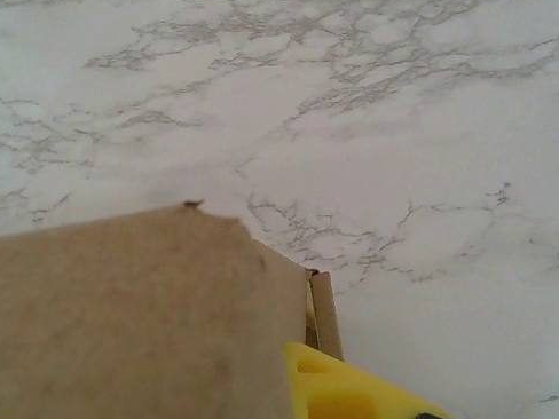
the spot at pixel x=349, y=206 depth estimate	26 centimetres
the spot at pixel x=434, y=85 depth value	30 centimetres
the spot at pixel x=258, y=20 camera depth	37 centimetres
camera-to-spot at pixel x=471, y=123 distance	28 centimetres
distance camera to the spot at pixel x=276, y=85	32 centimetres
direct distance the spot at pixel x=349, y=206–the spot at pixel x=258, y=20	20 centimetres
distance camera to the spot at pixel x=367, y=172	27 centimetres
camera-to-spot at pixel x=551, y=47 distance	30 centimetres
